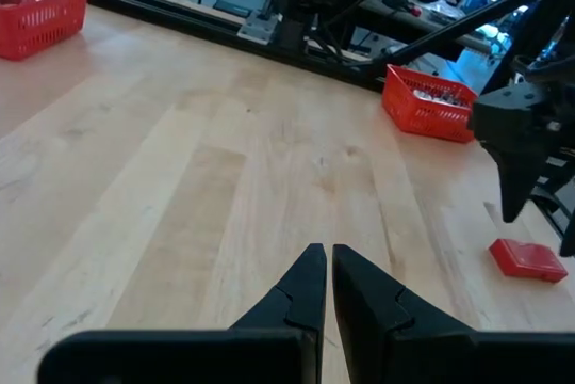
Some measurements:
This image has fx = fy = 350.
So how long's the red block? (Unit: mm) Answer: 65
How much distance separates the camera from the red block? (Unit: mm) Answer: 319
